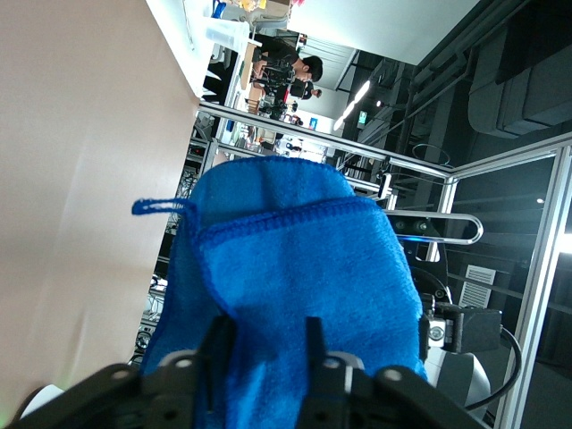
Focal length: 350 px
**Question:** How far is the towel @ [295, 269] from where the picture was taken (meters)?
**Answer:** 0.164

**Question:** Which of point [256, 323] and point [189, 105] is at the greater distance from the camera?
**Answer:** point [189, 105]

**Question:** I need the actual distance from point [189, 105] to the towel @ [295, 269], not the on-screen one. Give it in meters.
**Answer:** 1.320

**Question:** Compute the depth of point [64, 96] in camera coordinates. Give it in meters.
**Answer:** 0.610

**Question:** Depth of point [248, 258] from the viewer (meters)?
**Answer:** 0.160

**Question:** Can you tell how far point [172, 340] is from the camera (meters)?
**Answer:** 0.157

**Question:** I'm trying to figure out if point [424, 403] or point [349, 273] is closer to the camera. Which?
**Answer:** point [424, 403]

